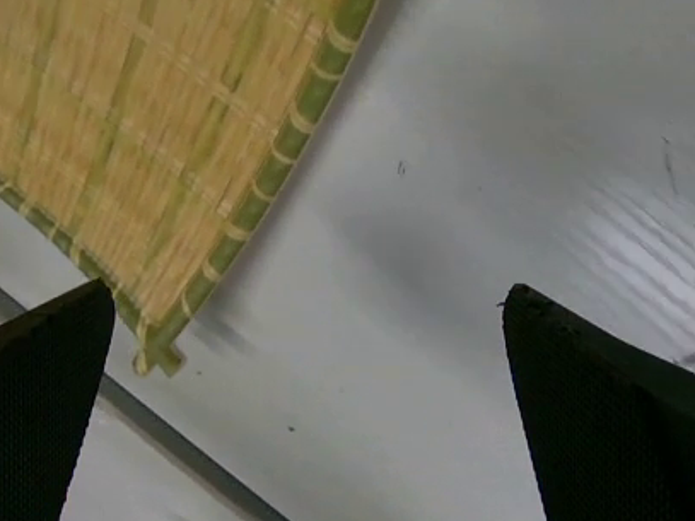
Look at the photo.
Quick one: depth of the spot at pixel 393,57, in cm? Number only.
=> 18.2
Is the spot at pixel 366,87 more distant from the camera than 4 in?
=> Yes.
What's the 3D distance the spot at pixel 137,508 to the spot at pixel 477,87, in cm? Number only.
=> 30.3
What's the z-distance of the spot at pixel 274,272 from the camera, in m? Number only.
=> 0.244
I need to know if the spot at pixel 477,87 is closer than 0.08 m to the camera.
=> No.
